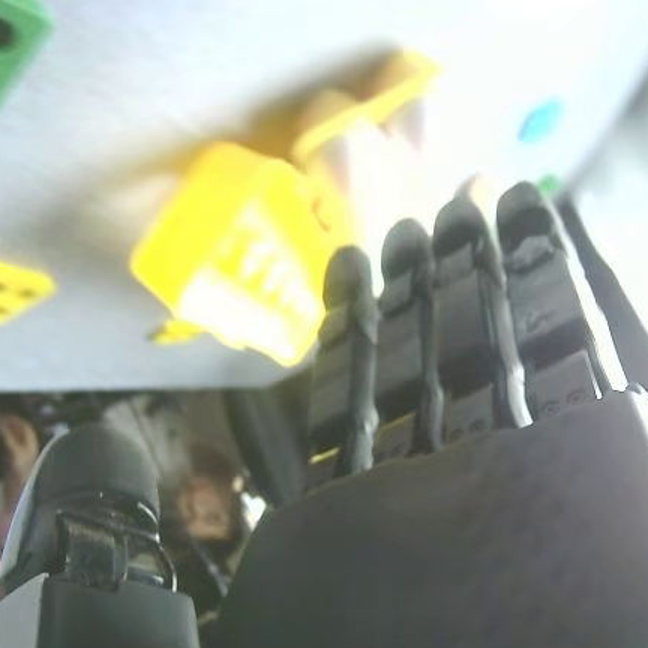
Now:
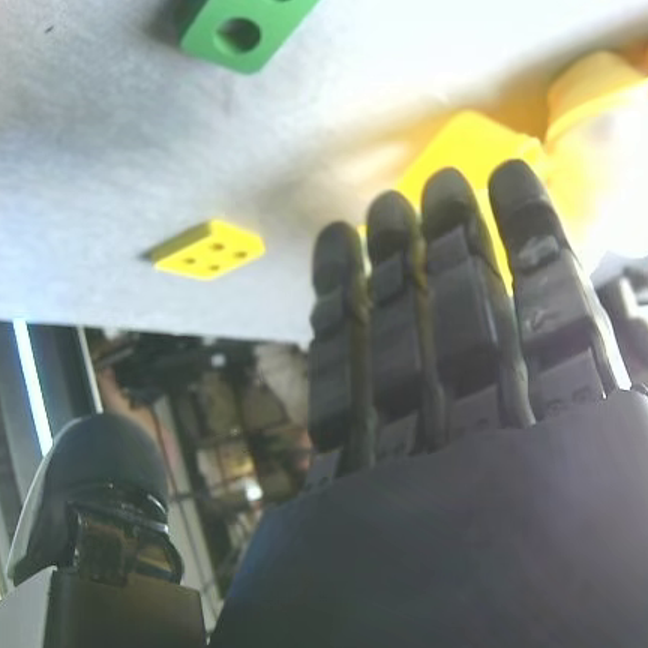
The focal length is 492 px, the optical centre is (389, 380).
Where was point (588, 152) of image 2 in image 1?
[330, 170]
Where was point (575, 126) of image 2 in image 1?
[315, 149]
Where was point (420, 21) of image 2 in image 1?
[148, 66]
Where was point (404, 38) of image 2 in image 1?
[137, 80]
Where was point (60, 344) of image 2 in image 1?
out of view
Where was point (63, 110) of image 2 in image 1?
out of view
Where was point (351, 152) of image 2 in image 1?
[120, 183]
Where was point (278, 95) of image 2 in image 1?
[24, 134]
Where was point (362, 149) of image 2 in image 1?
[130, 180]
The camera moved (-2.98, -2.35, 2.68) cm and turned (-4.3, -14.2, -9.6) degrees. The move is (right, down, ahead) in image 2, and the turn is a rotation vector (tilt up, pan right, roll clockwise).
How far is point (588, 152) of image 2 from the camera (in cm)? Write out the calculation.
In image 1: (330, 170)
Lens distortion: small
With the camera's turn undone = (330, 170) rotated by (4.3, 14.2, 9.6) degrees = (493, 126)
Disparity in x = 493 - 588 = -95 px
Pixels from centre = 493 - 389 = 104 px
Depth = (focal length × move right - pixels from centre × move ahead) / disparity = (492 × (-2.98) - 104 × 2.68) / (-95) = (-1466.16 - 278.72) / (-95) = -1744.88 / (-95) = 18.4 cm
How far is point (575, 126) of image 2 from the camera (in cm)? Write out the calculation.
In image 1: (315, 149)
Lens distortion: small
With the camera's turn undone = (315, 149) rotated by (4.3, 14.2, 9.6) degrees = (481, 102)
Disparity in x = 481 - 575 = -94 px
Pixels from centre = 481 - 389 = 92 px
Depth = (focal length × move right - pixels from centre × move ahead) / disparity = (492 × (-2.98) - 92 × 2.68) / (-94) = (-1466.16 - 246.56) / (-94) = -1712.72 / (-94) = 18.2 cm
